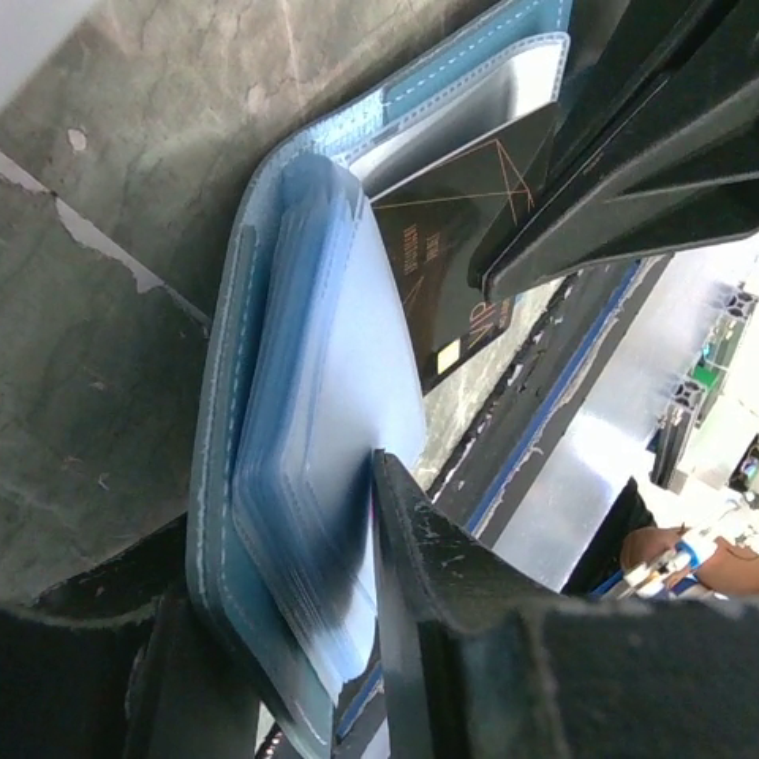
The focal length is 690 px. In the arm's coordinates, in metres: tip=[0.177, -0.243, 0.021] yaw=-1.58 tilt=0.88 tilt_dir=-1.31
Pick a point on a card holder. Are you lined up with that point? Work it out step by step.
Card holder: at (231, 596)
Where the gripper would land if lowered vertically: (275, 431)
Error right in the picture ~ -0.047 m
Error up in the picture ~ 0.031 m, ignoring height (the point only appears below the landing spot because of the viewpoint)
Picture right, in the arm's axes = (cos(yaw), sin(yaw)) = (cos(-1.58), sin(-1.58)) = (-0.009, -1.000)
Picture up, in the arm's axes = (-sin(yaw), cos(yaw)) = (1.000, -0.009)
Move = error right * picture right + error up * picture up = -0.047 * (-0.009, -1.000) + 0.031 * (1.000, -0.009) = (0.031, 0.047) m
Target = tip + move = (0.177, -0.243) + (0.031, 0.047) = (0.208, -0.196) m
Length of the move = sqrt(0.031**2 + 0.047**2) = 0.056 m
Lined up (within 0.02 m)? 0.056 >= 0.02, so no
